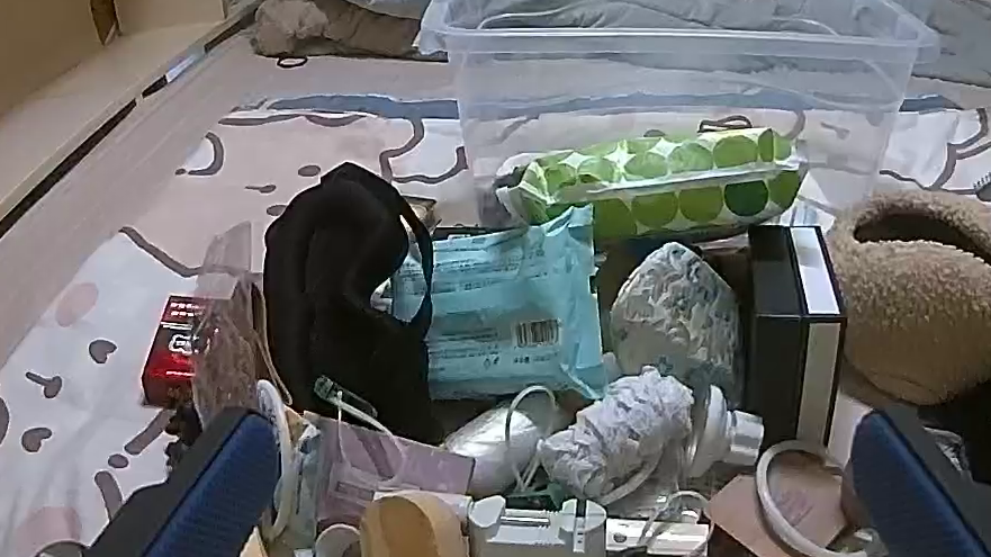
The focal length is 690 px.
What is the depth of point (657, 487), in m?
0.334
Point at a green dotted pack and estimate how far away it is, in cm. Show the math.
Location: (654, 181)
Edges: (501, 202), (806, 169)
Apparent size = sqrt((806 - 501)^2 + (202 - 169)^2) = 307 px
Physical size: about 17.5 cm
Distance from the camera = focal length * physical size / apparent size = 690 * 17.5 / 307 = 39.3 cm
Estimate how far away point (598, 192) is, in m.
0.391
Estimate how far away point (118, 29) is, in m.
1.110
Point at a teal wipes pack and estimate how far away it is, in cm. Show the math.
Location: (502, 297)
Edges: (431, 318), (597, 301)
Apparent size = sqrt((597 - 431)^2 + (318 - 301)^2) = 167 px
Physical size: about 9.4 cm
Distance from the camera = focal length * physical size / apparent size = 690 * 9.4 / 167 = 38.8 cm
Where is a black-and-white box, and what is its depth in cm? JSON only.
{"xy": [796, 324], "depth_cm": 33.2}
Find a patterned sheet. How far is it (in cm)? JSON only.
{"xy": [37, 413], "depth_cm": 34.5}
